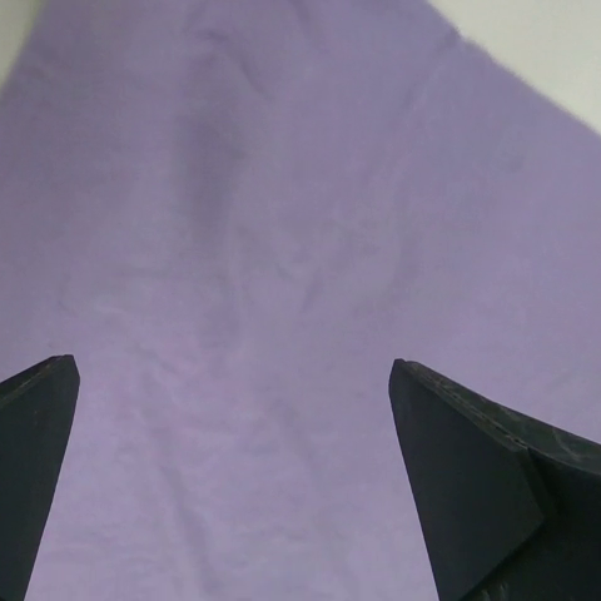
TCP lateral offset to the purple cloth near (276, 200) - right by 22 millimeters
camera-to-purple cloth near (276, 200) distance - 292 millimeters
